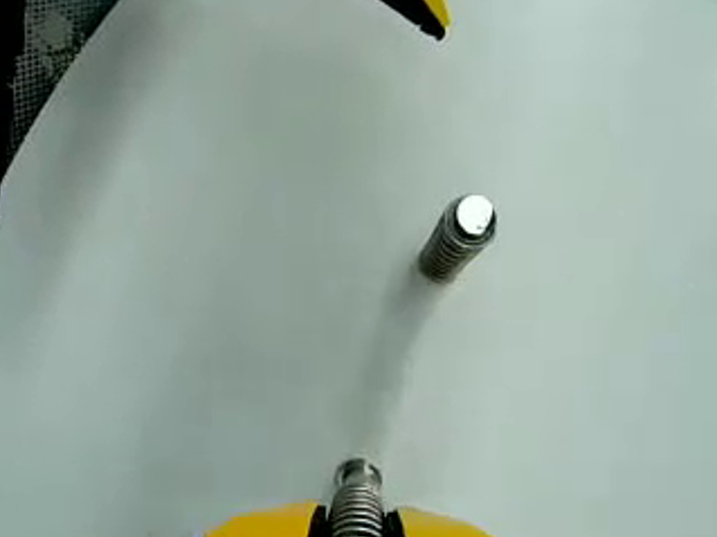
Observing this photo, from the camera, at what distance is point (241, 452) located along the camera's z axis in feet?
0.547

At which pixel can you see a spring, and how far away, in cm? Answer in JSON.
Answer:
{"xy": [356, 529], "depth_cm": 9.6}

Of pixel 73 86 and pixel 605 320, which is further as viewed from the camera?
pixel 73 86

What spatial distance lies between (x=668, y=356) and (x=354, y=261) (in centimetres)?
14.4

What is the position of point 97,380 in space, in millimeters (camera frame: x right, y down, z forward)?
(-107, 46, 171)

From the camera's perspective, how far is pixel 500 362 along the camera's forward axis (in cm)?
17.5

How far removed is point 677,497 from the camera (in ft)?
0.531

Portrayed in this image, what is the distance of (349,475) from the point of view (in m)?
0.157

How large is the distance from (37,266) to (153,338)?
0.232ft

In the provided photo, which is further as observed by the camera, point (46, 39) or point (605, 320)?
point (46, 39)

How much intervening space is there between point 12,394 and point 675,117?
0.350 meters

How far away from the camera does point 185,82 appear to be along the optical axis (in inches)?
7.81

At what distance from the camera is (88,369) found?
0.172m

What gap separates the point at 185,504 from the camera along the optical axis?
0.162 meters

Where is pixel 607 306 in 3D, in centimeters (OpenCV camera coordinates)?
(10.4, 1.5, 17.9)

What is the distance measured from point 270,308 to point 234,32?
135 mm

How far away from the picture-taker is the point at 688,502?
0.529ft
